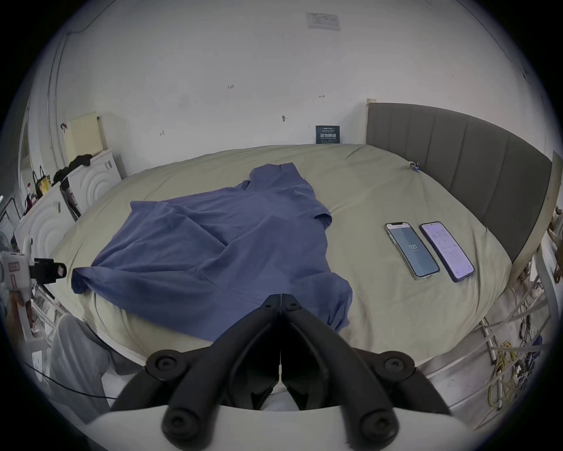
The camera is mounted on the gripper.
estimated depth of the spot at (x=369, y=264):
25.0 centimetres
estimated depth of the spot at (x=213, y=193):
47.9 centimetres
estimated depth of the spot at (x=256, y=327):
7.0 centimetres
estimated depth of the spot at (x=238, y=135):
105.8 centimetres
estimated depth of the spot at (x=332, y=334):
6.3 centimetres
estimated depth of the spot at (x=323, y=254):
26.4 centimetres
